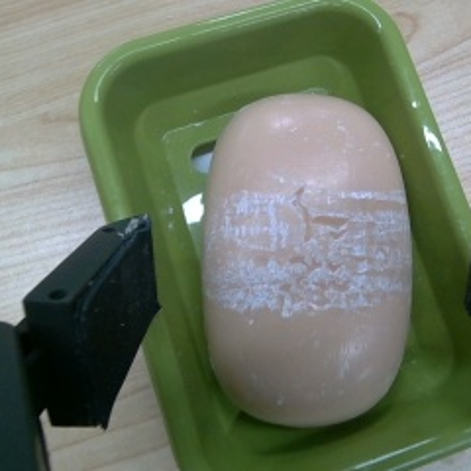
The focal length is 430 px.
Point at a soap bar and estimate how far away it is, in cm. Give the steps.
Position in the image: (307, 224)
Edges: (307, 95), (307, 424)
Apparent size = 424 - 95 = 329 px
Actual size ≈ 8.6 cm
Depth = focal length · actual size / apparent size = 430 · 8.6 / 329 = 11.2 cm
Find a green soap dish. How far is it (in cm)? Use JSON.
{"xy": [169, 85], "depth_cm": 12.2}
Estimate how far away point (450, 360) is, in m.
0.124
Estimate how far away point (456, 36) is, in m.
0.158
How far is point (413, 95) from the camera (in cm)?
11.4
